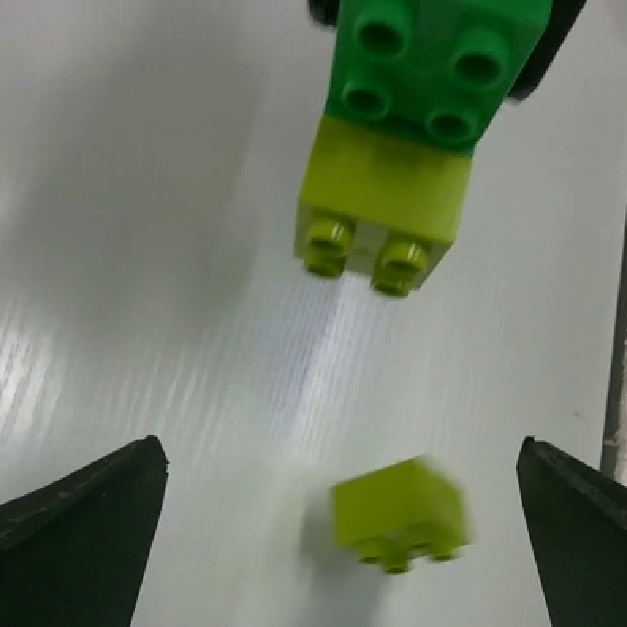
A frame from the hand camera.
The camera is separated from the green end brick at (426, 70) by 4.1 inches.
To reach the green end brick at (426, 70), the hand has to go right.
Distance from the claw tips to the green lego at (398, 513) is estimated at 1.5 inches.
